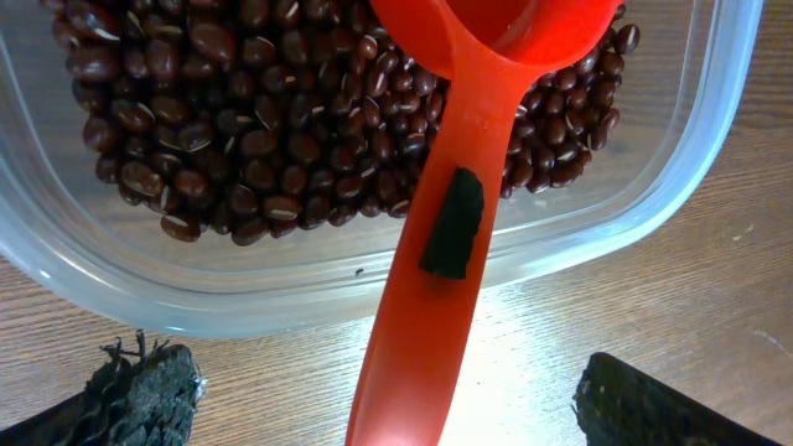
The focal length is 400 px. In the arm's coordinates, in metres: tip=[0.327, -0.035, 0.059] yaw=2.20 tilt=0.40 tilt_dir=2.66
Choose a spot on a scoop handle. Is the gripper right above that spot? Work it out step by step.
Scoop handle: at (425, 314)
Going straight down, the gripper lands at: (331, 269)
Error right in the image ≈ -0.001 m
Error up in the image ≈ 0.026 m, after correcting for the viewing angle (in raw pixels, the point is below the landing spot)
Image right, in the arm's axes = (cos(yaw), sin(yaw)) = (cos(2.20), sin(2.20)) = (-0.589, 0.808)
Image up, in the arm's axes = (-sin(yaw), cos(yaw)) = (-0.808, -0.589)
Move = error right · image right + error up · image up = -0.001 · (-0.589, 0.808) + 0.026 · (-0.808, -0.589) = (-0.020, -0.016) m
New position = tip + move = (0.327, -0.035) + (-0.020, -0.016) = (0.307, -0.051) m
Distance to move = √((-0.020)² + (-0.016)²) = 0.026 m
Lined up (within 0.02 m)? 0.026 ≥ 0.02, so no
